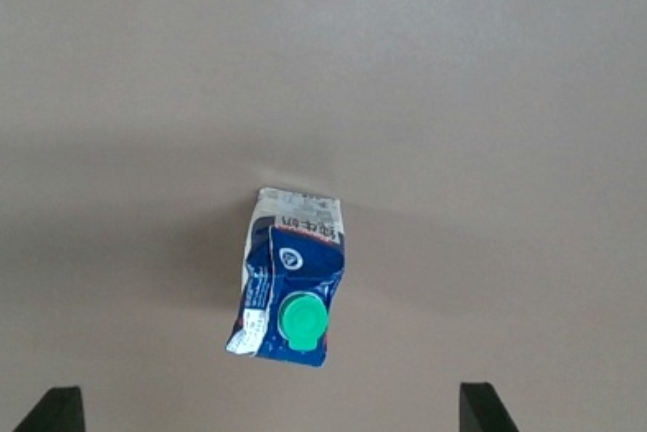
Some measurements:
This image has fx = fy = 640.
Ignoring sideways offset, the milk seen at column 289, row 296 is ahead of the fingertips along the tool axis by 243 mm.
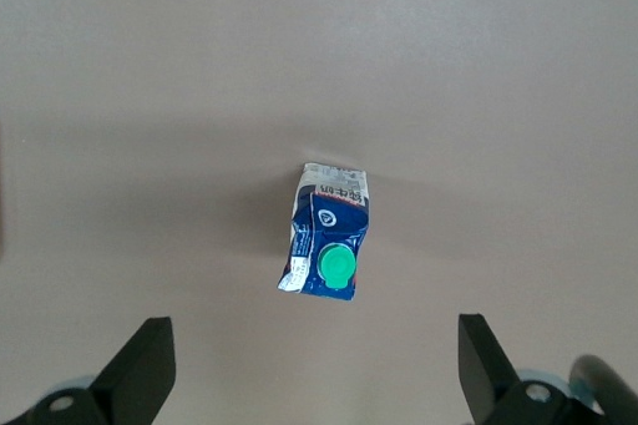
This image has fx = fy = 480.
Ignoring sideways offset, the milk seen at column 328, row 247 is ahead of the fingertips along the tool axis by 244 mm.
